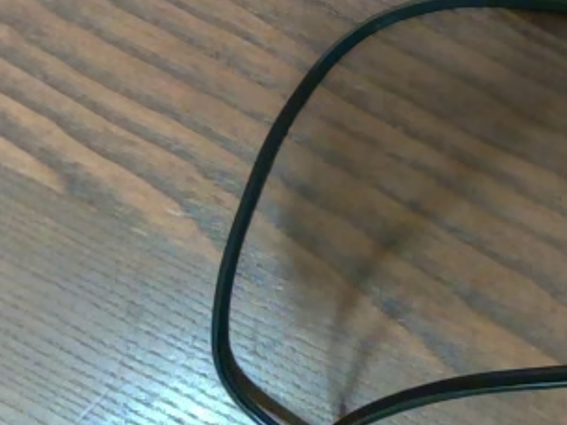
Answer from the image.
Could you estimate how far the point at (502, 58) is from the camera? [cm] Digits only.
18.6
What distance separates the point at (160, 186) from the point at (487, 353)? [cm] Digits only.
11.5
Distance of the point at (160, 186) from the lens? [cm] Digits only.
19.5
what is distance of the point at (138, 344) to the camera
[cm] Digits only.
19.4
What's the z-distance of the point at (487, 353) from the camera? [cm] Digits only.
18.2
